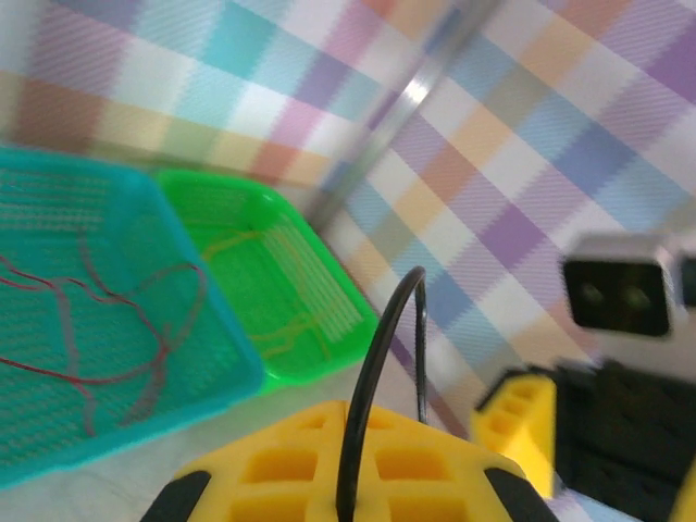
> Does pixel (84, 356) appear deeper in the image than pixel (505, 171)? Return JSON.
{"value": false}
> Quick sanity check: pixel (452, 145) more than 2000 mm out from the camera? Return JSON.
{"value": false}
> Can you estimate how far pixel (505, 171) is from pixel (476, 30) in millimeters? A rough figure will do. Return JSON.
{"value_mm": 268}
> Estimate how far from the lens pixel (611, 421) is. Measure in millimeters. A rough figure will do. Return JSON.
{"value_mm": 194}
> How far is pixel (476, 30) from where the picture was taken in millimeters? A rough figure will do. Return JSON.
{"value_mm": 780}
